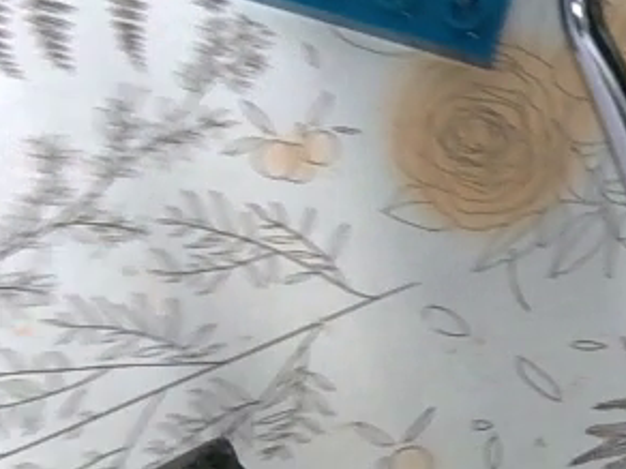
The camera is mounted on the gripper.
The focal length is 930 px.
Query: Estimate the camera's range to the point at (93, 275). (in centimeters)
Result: 23.3 centimeters.
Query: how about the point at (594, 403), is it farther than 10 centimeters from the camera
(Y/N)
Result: Y.
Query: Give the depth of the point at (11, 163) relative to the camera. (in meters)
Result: 0.242 meters.
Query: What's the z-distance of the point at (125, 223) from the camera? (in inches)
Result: 9.2 inches.
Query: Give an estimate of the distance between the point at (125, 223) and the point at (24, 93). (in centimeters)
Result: 4.0 centimeters.
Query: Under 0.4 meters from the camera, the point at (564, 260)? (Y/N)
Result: Y.
